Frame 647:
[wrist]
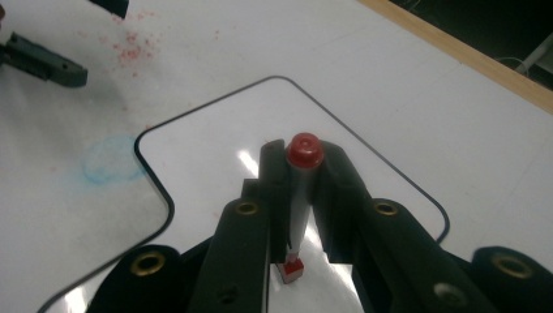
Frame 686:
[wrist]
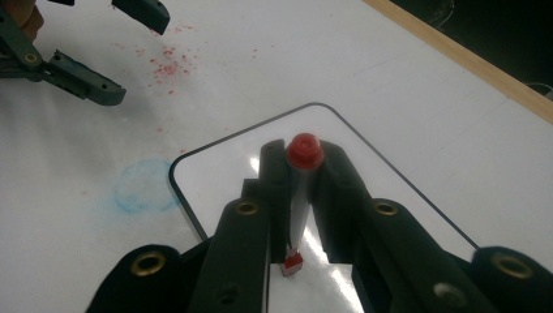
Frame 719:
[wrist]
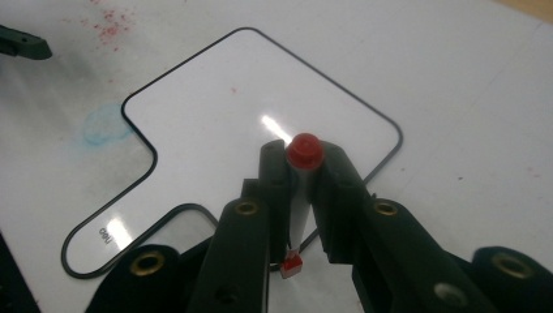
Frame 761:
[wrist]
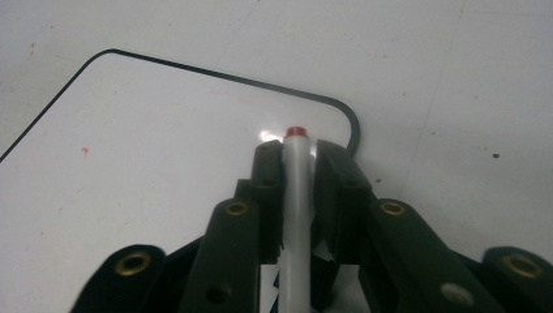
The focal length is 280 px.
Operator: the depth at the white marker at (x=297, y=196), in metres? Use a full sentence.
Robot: Relative to the camera, the white marker at (x=297, y=196) sits at a depth of 0.095 meters.
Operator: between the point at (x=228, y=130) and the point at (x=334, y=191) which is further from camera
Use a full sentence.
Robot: Of the pair the point at (x=228, y=130) and the point at (x=334, y=191), the one farther out is the point at (x=228, y=130).
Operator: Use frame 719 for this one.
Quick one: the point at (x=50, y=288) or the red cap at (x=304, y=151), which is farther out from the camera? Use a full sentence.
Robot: From the camera's viewpoint, the farther of the red cap at (x=304, y=151) and the point at (x=50, y=288) is the point at (x=50, y=288).
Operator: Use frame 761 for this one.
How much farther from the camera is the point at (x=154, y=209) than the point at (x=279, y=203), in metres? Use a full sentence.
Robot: The point at (x=154, y=209) is farther from the camera than the point at (x=279, y=203) by 0.053 meters.
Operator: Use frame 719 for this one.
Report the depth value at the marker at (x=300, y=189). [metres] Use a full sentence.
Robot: The marker at (x=300, y=189) has a depth from the camera of 0.095 meters.
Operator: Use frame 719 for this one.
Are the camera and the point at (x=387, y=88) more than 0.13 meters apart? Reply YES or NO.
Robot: YES.
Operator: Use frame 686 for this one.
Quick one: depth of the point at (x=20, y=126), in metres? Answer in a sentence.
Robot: The distance between the camera and the point at (x=20, y=126) comes out to 0.212 meters.
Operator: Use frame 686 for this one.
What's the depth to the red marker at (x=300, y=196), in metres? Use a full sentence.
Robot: Looking through the camera, the red marker at (x=300, y=196) is about 0.095 meters away.
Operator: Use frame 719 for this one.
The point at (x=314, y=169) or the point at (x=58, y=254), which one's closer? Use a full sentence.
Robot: Of the point at (x=58, y=254) and the point at (x=314, y=169), the shallower in depth is the point at (x=314, y=169).
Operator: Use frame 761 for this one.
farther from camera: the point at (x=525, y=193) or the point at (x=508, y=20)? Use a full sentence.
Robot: From the camera's viewpoint, the farther of the point at (x=525, y=193) and the point at (x=508, y=20) is the point at (x=508, y=20).
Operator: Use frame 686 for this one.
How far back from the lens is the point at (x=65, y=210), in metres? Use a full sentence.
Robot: The camera is separated from the point at (x=65, y=210) by 0.180 meters.
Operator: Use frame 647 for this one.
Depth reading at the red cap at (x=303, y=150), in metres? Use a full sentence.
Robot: The estimated depth of the red cap at (x=303, y=150) from the camera is 0.091 meters.
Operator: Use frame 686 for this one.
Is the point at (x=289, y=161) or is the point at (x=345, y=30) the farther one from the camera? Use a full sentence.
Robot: Comparing the point at (x=289, y=161) with the point at (x=345, y=30), the object at greater depth is the point at (x=345, y=30).
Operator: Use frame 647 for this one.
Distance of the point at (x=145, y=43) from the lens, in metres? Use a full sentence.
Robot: The camera sees the point at (x=145, y=43) at a depth of 0.297 meters.
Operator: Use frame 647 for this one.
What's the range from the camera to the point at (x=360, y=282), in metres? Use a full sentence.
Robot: Along the camera's viewing axis, the point at (x=360, y=282) is 0.073 meters out.
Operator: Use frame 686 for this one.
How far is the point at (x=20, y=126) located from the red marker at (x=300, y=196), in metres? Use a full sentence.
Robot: Between the point at (x=20, y=126) and the red marker at (x=300, y=196), the distance is 0.235 meters.
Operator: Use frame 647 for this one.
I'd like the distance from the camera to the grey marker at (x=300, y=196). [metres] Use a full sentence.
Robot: From the look of it, the grey marker at (x=300, y=196) is 0.096 meters from the camera.
